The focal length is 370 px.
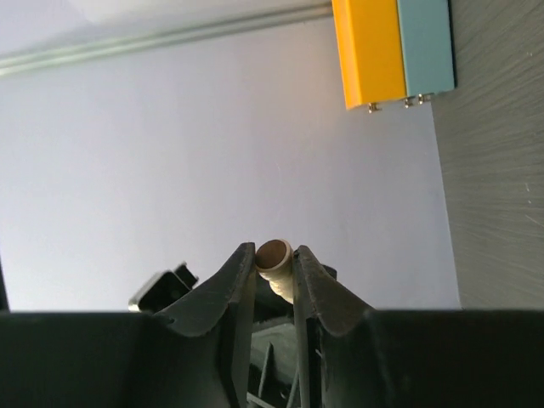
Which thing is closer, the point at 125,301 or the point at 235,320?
the point at 235,320

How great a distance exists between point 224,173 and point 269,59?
24.9 cm

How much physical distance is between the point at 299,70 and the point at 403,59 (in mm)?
250

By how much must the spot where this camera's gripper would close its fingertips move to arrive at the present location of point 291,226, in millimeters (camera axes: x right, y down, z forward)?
(40, 27, 614)

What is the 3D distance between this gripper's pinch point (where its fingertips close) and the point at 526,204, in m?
0.405

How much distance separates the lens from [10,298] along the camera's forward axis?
804 millimetres

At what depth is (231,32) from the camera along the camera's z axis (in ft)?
2.444

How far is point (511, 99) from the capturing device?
0.422 m

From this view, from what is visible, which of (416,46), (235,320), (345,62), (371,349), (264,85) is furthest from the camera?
(264,85)

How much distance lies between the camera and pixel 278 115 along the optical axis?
751 mm

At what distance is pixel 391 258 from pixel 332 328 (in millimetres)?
731

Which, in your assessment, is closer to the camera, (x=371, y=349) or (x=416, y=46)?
(x=371, y=349)

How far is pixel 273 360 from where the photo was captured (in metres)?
0.231

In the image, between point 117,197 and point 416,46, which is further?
point 117,197

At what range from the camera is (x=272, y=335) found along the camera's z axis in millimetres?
213

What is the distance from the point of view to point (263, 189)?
762mm

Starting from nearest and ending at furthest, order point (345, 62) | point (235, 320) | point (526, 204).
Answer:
point (235, 320) < point (526, 204) < point (345, 62)

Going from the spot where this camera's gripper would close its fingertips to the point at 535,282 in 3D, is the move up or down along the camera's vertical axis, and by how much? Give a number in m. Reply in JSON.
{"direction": "down", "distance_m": 0.075}

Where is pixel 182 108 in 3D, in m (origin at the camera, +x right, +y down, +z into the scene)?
(-0.184, -0.197, 0.763)

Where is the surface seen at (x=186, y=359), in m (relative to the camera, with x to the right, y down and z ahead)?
(-0.012, 0.022, 0.053)

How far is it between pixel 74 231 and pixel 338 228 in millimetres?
561

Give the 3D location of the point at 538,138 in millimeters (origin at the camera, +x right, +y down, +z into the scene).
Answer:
(286, -70, 385)

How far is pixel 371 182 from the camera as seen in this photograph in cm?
74.3

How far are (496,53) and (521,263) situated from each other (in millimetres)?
259

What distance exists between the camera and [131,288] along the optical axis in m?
0.793

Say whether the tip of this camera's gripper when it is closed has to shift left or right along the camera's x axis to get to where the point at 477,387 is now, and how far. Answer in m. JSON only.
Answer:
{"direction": "right", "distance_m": 0.016}

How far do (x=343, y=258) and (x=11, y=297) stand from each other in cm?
72.4
